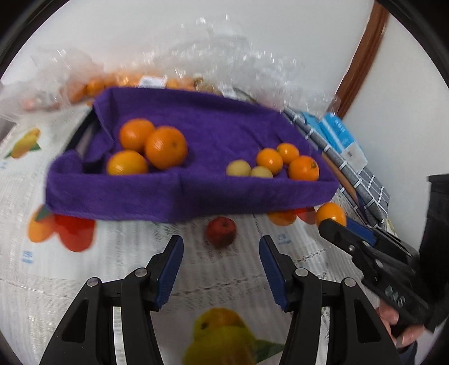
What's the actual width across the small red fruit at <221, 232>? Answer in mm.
24 mm
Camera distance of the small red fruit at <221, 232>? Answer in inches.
5.0 in
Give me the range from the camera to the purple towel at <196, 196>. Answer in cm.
12.7 cm
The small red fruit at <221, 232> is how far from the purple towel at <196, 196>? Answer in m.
0.032 m
